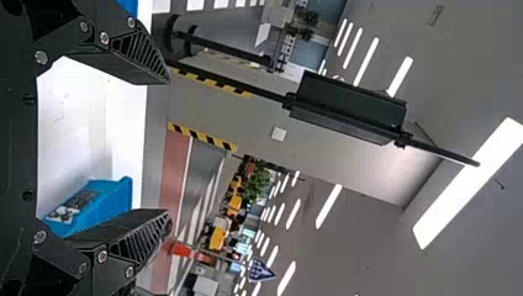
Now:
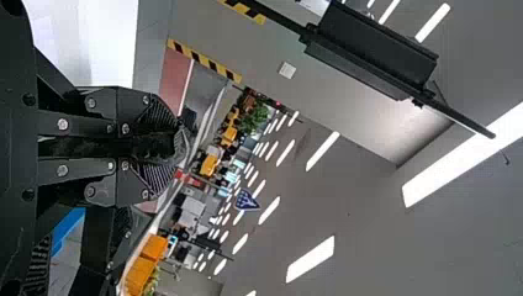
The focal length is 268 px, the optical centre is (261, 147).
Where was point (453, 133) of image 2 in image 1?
[444, 168]
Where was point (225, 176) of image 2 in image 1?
[236, 249]
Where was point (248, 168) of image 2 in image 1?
[258, 236]
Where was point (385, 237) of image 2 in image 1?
[409, 286]
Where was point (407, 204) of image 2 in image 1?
[422, 245]
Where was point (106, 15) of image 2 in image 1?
[124, 116]
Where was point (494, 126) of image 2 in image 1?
[477, 156]
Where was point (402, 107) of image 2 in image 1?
[391, 153]
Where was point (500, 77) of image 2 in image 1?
[470, 110]
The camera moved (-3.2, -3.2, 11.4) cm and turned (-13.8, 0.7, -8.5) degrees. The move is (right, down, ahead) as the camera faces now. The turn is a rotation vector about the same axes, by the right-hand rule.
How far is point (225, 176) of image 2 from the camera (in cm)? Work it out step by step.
Same point in image 1: (236, 249)
Lens distortion: small
With the camera's turn undone = (236, 249) rotated by (13.8, -0.7, 8.5) degrees = (225, 176)
Shift in x = 225 - 225 = 0 px, too small to triangulate
Estimated depth ≈ 1038.8 cm
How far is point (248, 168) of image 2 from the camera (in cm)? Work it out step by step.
Same point in image 1: (258, 236)
Lens distortion: small
With the camera's turn undone = (258, 236) rotated by (13.8, -0.7, 8.5) degrees = (247, 167)
Shift in x = 247 - 248 = -1 px, too small to triangulate
Estimated depth ≈ 1085.8 cm
